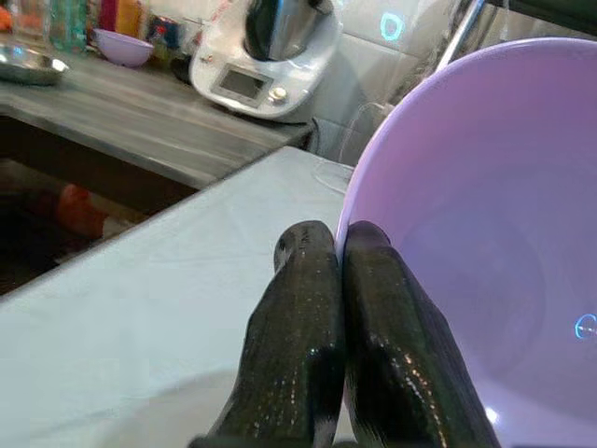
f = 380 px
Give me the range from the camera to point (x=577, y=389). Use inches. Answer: 5.1 inches
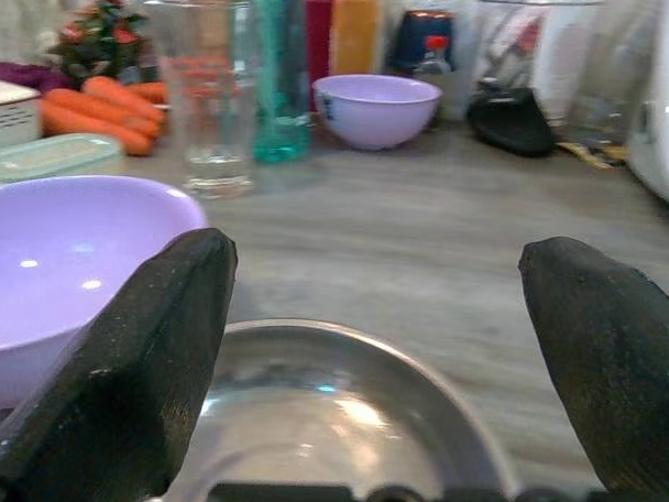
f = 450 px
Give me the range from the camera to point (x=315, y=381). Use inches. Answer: 6.9 inches
